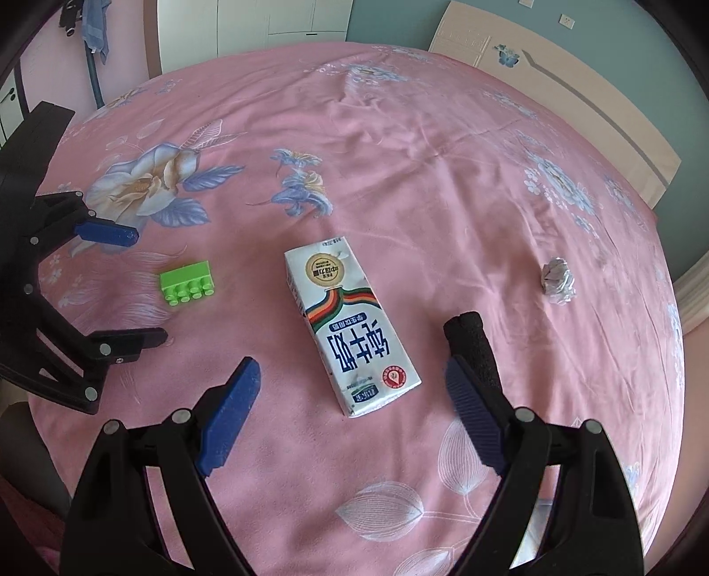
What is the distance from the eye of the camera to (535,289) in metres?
0.25

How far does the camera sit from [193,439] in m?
0.07

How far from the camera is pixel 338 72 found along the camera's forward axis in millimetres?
552

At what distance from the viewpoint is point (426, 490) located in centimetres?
14.6

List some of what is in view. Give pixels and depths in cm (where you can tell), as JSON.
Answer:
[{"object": "crumpled foil ball", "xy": [557, 282], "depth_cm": 22.5}, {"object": "black foam cylinder", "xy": [472, 350], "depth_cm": 18.1}, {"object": "pale headboard", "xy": [576, 75]}, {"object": "white milk carton", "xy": [350, 324], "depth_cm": 17.3}]

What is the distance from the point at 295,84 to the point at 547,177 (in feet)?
1.91

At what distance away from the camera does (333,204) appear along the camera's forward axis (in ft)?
0.87

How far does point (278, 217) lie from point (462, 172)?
0.28m

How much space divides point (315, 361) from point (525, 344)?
19.9 cm

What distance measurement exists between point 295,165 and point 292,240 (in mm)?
114

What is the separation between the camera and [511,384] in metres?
0.20

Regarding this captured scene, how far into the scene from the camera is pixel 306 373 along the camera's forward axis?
0.18m

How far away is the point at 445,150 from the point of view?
38.3 centimetres

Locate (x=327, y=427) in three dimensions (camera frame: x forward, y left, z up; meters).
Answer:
(0.166, 0.016, -0.092)

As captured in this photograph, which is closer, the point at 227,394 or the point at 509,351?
the point at 227,394

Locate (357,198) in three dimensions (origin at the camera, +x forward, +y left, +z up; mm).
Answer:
(278, -7, 98)

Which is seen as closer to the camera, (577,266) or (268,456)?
(268,456)

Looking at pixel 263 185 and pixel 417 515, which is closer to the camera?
pixel 417 515
